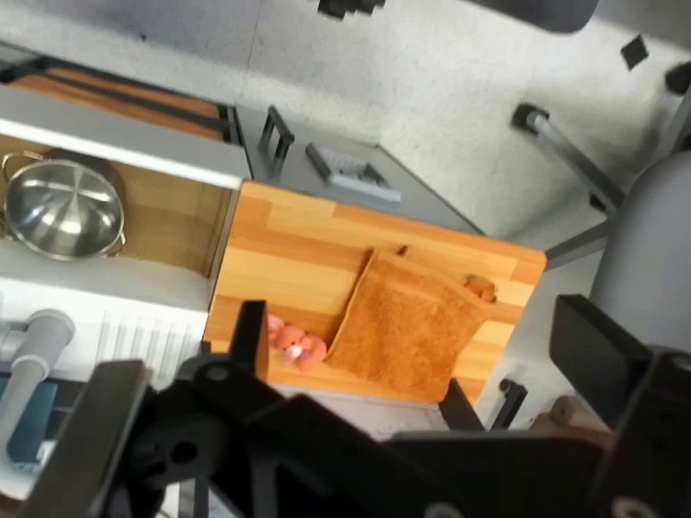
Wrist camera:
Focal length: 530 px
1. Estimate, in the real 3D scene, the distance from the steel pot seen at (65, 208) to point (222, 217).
Around 175 mm.
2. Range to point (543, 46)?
Around 1168 mm.
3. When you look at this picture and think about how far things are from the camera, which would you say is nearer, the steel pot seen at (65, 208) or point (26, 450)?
Point (26, 450).
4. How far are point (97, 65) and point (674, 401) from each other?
Around 1103 mm.
